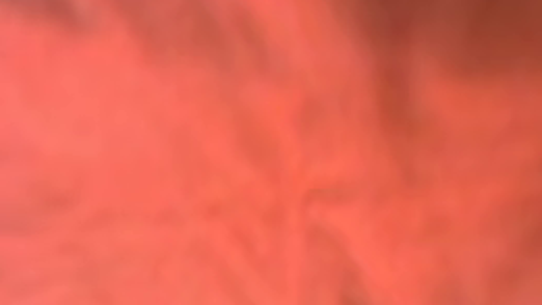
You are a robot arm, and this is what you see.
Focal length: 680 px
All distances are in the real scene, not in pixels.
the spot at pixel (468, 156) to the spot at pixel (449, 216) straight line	1.6 centimeters
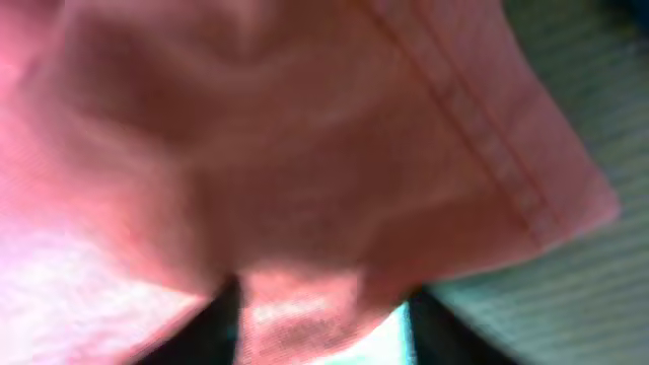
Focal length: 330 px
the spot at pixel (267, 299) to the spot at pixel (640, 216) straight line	10.3 centimeters
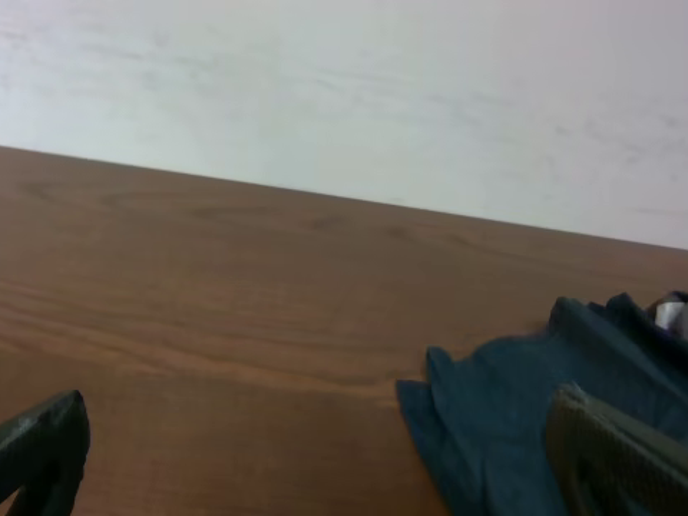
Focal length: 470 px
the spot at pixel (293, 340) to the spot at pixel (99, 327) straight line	14.5 centimeters
